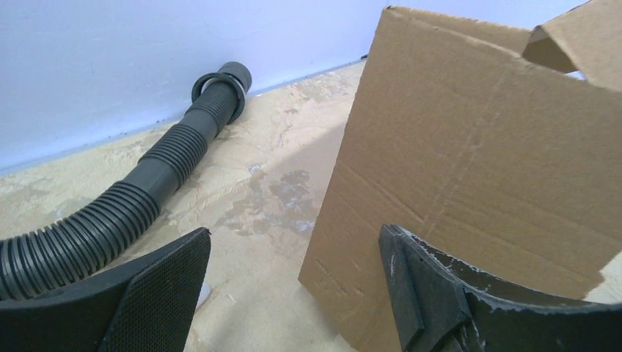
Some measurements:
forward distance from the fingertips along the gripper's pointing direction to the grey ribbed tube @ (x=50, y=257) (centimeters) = 2.2
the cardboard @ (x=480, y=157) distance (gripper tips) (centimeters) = 8.3
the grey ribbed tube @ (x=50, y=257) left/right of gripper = left
